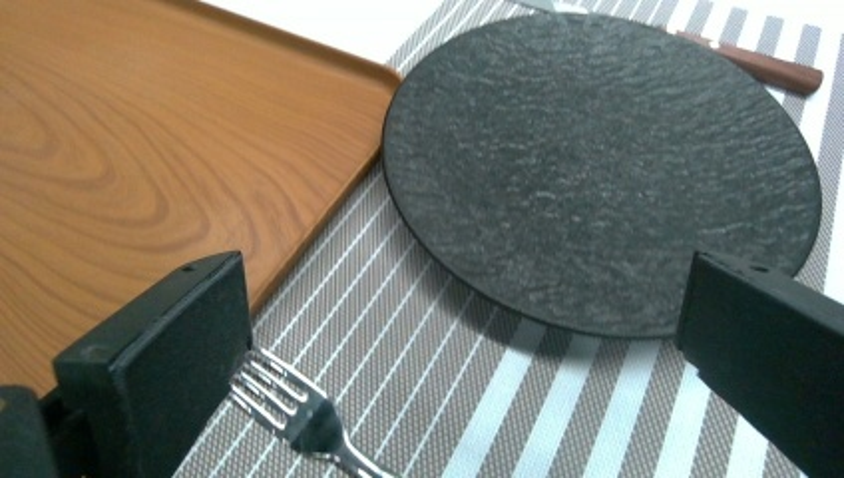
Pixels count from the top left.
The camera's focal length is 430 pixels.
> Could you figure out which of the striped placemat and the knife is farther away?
The knife.
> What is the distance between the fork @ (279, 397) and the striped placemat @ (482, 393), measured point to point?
Approx. 3.3 inches.
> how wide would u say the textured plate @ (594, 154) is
Approx. 7.9 inches.
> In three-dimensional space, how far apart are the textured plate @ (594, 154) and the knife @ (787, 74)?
Approx. 5.5 inches.
